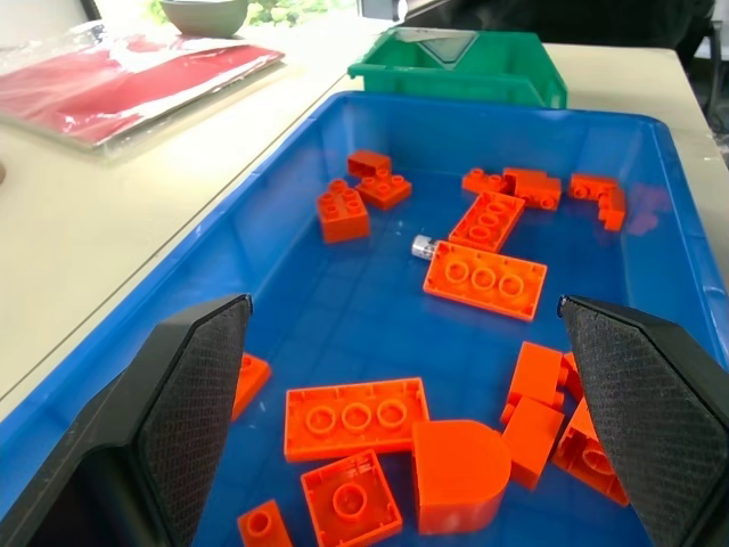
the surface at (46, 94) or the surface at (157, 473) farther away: surface at (46, 94)
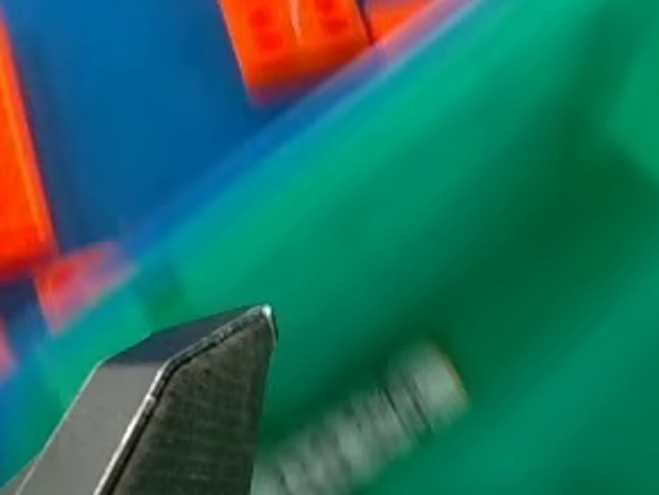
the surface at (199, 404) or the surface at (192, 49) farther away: surface at (192, 49)
